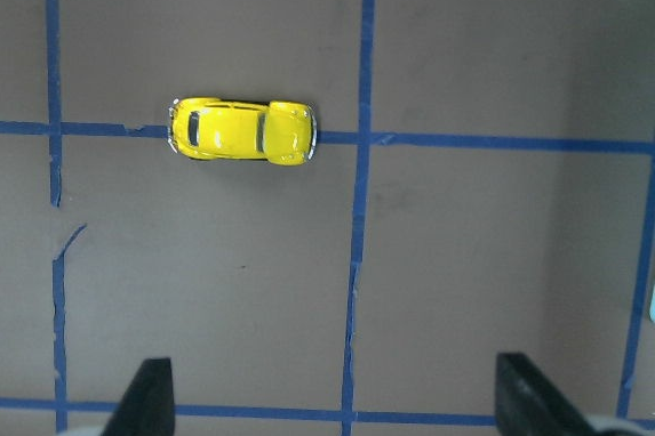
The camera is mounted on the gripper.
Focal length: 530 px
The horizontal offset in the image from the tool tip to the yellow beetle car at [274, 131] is 0.025 metres left.
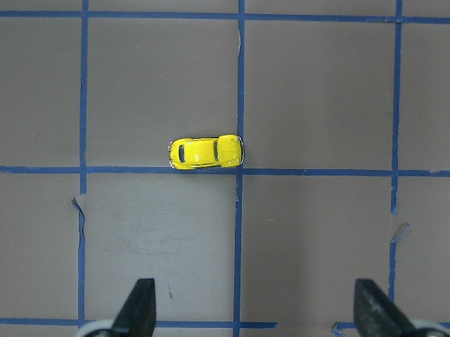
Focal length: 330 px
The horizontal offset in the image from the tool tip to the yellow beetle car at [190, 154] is 0.065 metres left.
